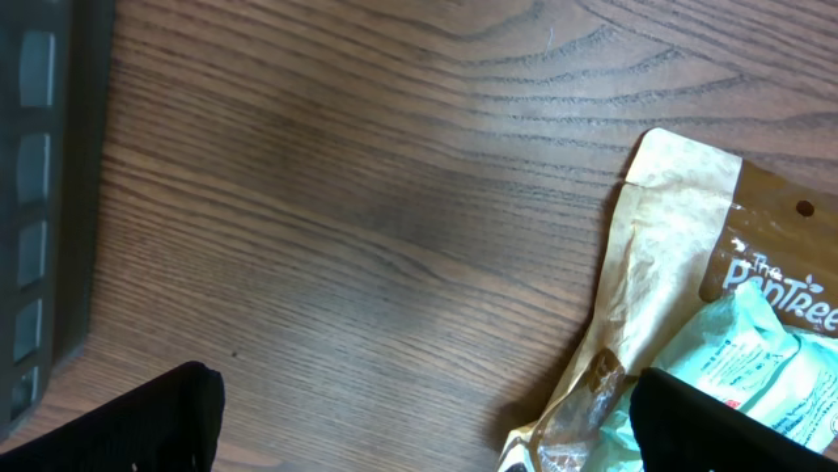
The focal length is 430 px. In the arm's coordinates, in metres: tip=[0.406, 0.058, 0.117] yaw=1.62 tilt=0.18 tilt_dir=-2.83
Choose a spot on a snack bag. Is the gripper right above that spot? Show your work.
Snack bag: at (720, 227)
Where the gripper would land: (430, 236)
Error right in the image ≈ 0.130 m
Error up in the image ≈ 0.013 m
Image right, in the arm's axes = (cos(yaw), sin(yaw)) = (cos(1.62), sin(1.62)) = (-0.049, 0.999)
Image up, in the arm's axes = (-sin(yaw), cos(yaw)) = (-0.999, -0.049)
Move = error right · image right + error up · image up = 0.130 · (-0.049, 0.999) + 0.013 · (-0.999, -0.049) = (-0.019, 0.129) m
Target = tip + move = (0.406, 0.058) + (-0.019, 0.129) = (0.387, 0.187) m
Length of the move = √((-0.019)² + 0.129²) = 0.130 m
Lined up (within 0.02 m)? 0.130 ≥ 0.02, so no
